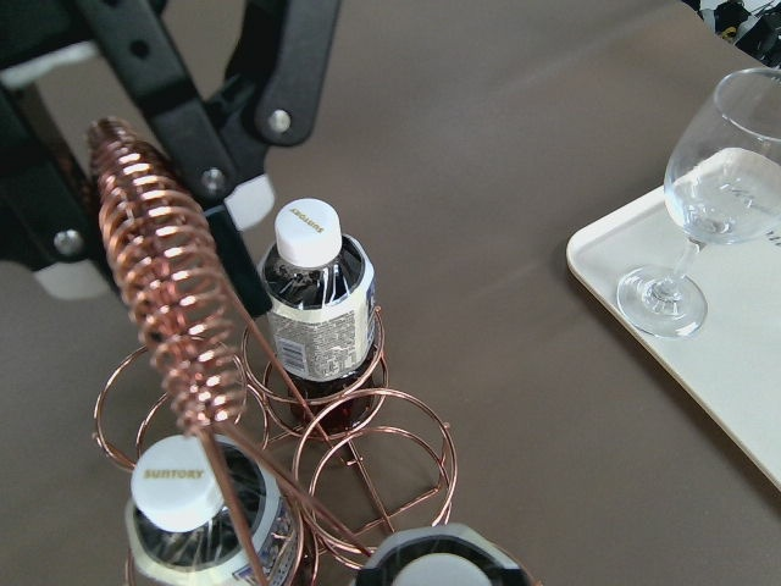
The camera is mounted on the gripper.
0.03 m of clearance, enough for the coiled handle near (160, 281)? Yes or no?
yes
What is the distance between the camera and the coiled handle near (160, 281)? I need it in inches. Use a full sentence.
Along the camera's viewing axis, the coiled handle near (160, 281) is 4.3 in out.
